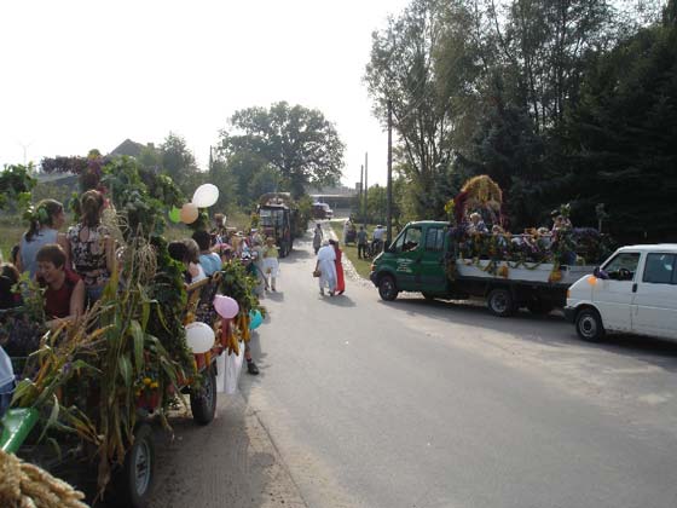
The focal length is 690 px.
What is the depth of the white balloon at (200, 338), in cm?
569.5
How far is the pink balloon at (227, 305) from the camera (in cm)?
693.8
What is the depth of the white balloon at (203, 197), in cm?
762.9
